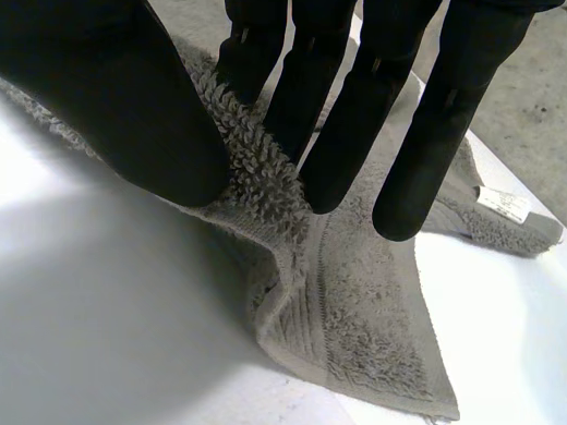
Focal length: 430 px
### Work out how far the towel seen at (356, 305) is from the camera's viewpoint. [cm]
About 18.6 cm

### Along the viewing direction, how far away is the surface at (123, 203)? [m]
About 0.144 m

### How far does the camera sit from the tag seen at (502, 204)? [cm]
About 34.8 cm

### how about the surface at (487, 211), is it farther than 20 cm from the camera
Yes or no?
Yes

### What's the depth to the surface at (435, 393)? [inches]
About 7.2 in

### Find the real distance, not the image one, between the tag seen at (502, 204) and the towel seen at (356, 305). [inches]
About 8.7 in

